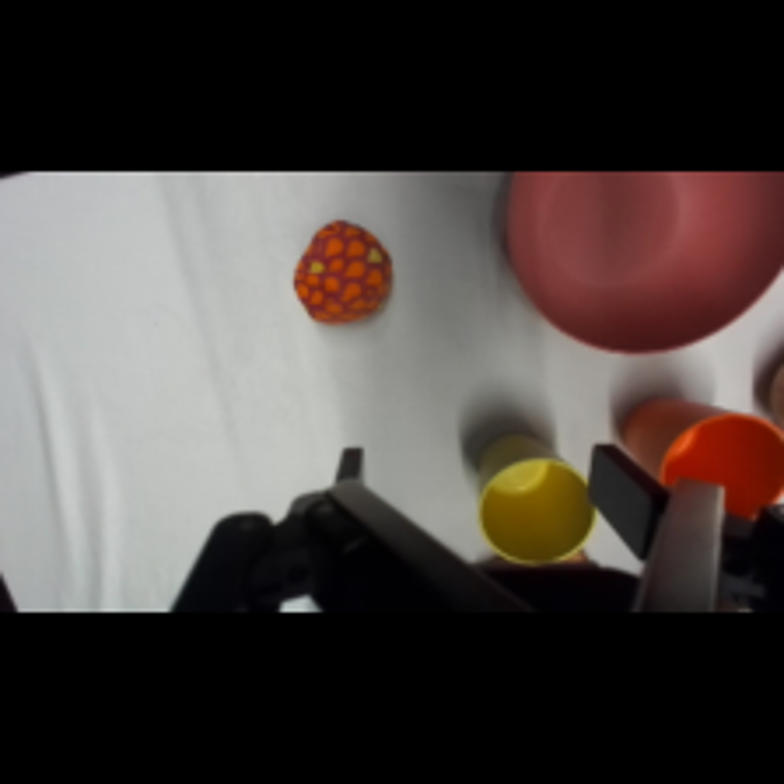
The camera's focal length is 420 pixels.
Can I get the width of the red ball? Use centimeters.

Something like 6.5 cm.

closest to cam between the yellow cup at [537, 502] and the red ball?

That would be the red ball.

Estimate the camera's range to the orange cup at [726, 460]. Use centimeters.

Its depth is about 31.3 cm.

